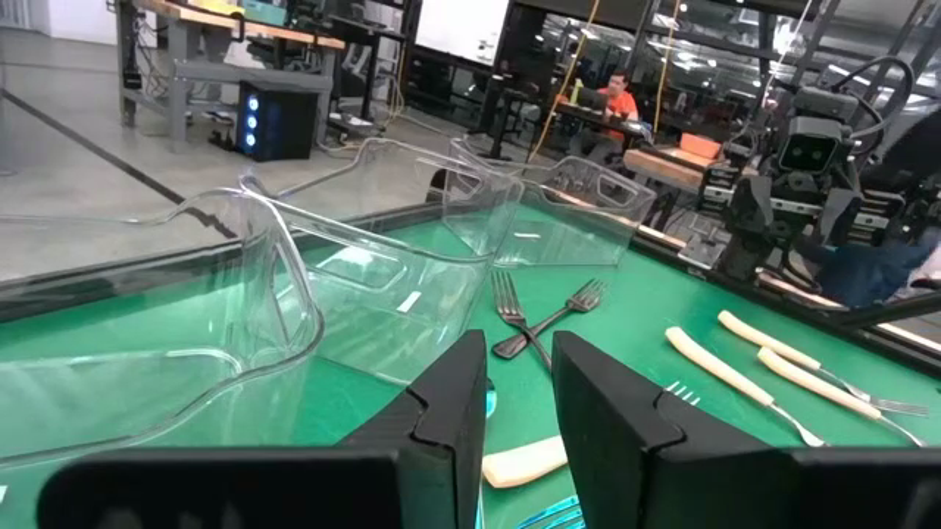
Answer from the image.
(1) How far ahead, along the approach direction, is the shiny fork handle at (510, 346) from the gripper fingers? Reply in plain English.
Solution: Depth-wise, along the approach, the shiny fork handle at (510, 346) lies in front of the fingers by 25.5 cm.
